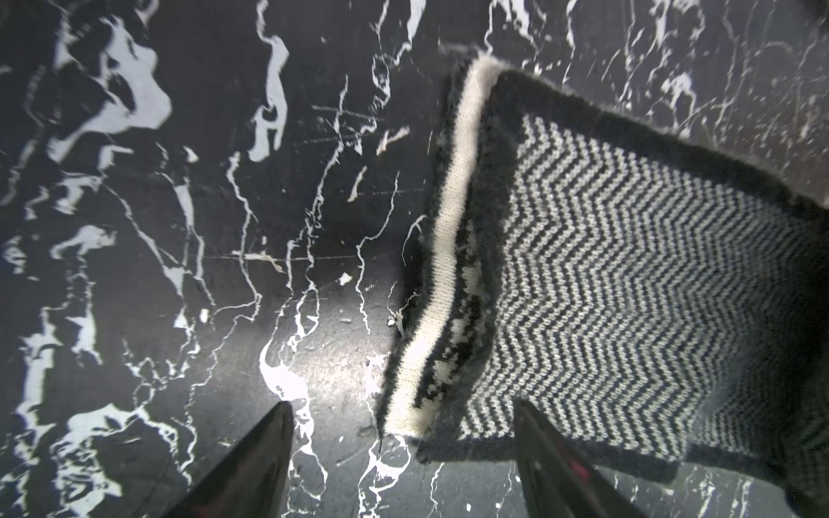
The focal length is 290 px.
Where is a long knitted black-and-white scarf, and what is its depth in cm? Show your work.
Pixel: (626, 268)
Endpoints: (603, 465), (641, 125)
Span in the image = √((641 − 603)² + (465 − 125)²) = 342 px
Actual span ≈ 21.6 cm
Depth = focal length × actual span / span in the image = 290 × 21.6 / 342 = 18.3 cm
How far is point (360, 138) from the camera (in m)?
0.142
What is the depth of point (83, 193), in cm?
11.8
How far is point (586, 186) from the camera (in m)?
0.173
